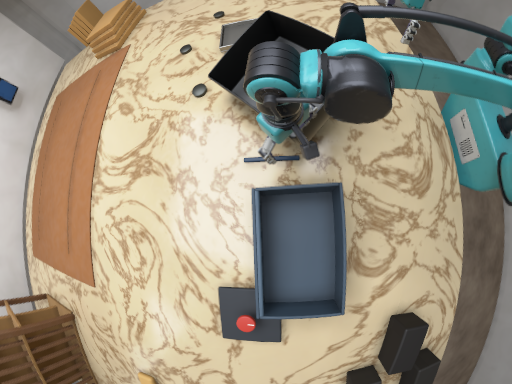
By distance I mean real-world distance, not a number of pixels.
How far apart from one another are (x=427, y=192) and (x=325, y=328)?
513 millimetres

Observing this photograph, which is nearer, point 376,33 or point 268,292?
point 268,292

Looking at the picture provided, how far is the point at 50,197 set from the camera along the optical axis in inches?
30.33

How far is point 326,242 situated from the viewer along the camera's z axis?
47.5 centimetres

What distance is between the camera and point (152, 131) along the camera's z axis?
66.2 centimetres

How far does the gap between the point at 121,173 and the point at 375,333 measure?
1.051 m

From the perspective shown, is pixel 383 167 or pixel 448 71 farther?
pixel 383 167

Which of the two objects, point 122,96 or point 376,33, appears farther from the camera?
point 122,96

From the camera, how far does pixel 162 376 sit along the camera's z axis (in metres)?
0.516

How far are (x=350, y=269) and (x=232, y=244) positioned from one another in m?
0.338

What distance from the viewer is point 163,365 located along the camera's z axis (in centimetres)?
52.4

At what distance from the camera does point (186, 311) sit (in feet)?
1.780

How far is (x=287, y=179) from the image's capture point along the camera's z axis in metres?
0.549

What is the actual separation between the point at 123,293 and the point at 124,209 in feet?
1.093

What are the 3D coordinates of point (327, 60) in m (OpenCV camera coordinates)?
(0.076, -0.140, 0.173)

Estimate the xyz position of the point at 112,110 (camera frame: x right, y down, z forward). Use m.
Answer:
(-0.692, -0.393, 0.742)

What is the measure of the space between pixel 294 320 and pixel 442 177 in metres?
0.650

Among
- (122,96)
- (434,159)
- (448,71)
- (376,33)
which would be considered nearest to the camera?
(448,71)

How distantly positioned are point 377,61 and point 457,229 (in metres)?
0.657

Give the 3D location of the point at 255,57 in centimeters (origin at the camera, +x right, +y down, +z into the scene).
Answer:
(-0.1, -15.1, 19.1)

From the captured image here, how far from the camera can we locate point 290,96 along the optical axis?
0.208 m

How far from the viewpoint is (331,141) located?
0.541 meters

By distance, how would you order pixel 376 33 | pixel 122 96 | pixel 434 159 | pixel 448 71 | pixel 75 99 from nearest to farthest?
pixel 448 71 → pixel 434 159 → pixel 376 33 → pixel 122 96 → pixel 75 99
